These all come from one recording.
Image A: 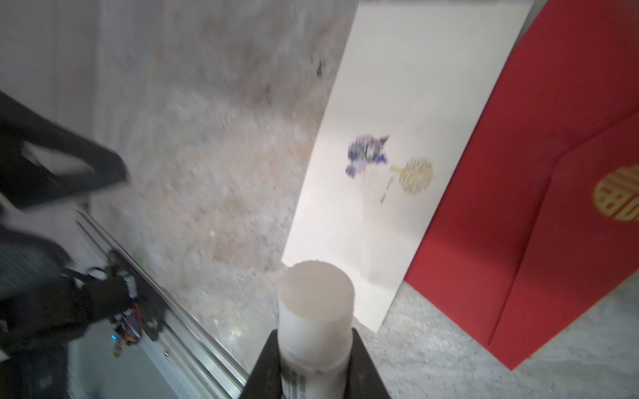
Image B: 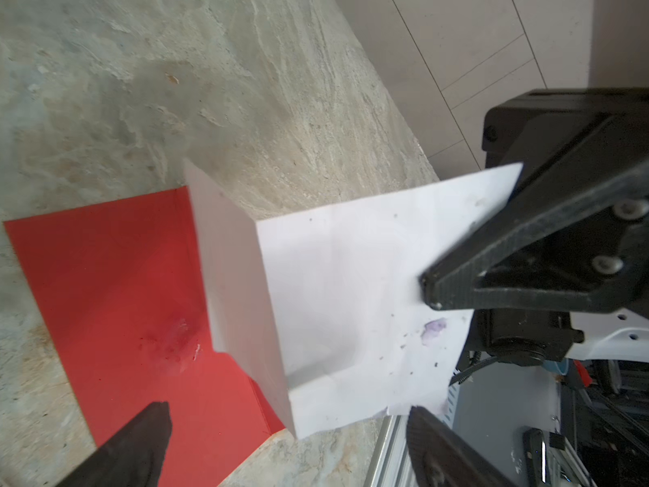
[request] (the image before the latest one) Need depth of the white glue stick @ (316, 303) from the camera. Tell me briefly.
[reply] I'd say 6 centimetres.
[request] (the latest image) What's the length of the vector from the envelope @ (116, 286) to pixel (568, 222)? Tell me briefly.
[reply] roughly 24 centimetres
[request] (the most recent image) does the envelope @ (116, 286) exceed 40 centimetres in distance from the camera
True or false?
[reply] false
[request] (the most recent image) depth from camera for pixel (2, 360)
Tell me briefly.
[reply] Its depth is about 13 centimetres.
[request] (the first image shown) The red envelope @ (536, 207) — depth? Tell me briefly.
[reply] The depth is 13 centimetres.
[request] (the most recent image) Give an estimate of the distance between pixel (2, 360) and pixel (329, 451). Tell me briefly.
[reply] Around 28 centimetres.
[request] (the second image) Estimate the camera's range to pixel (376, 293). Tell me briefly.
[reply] It's 10 centimetres away.
